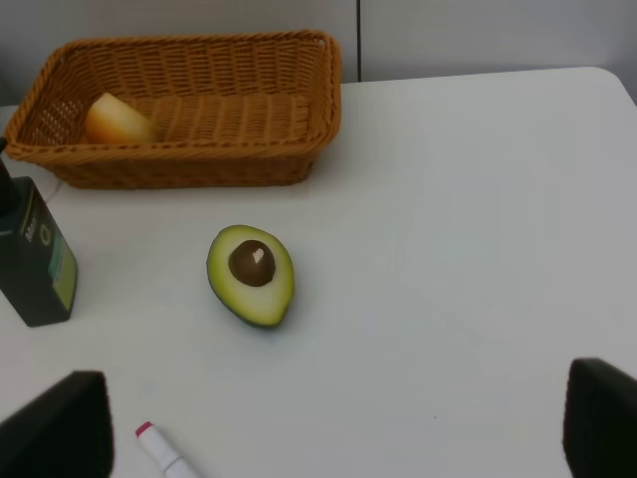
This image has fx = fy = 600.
Q1. To pick up the halved avocado, how wide is it across?
A1. approximately 0.070 m

Q2. Kindly provide the distance between the bottle at 38,264 and the tan basket at 244,107.
A2. approximately 0.310 m

Q3. Compute the depth of the tan basket in camera coordinates.
A3. approximately 0.661 m

Q4. Work out how far the bottle is from the camera's viewpoint.
A4. approximately 0.425 m

Q5. depth of the halved avocado
A5. approximately 0.441 m

